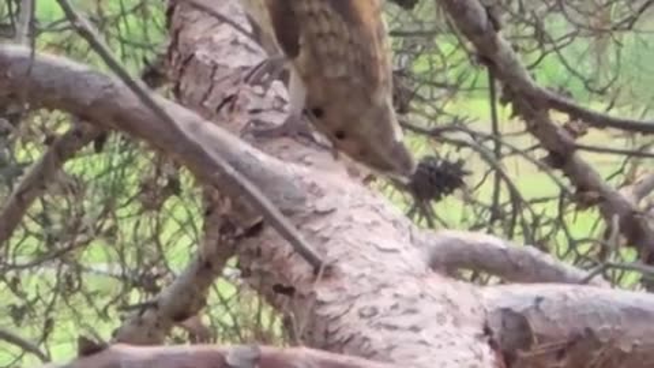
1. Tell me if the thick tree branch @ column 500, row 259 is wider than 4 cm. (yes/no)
No
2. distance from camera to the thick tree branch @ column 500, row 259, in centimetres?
175.9 cm
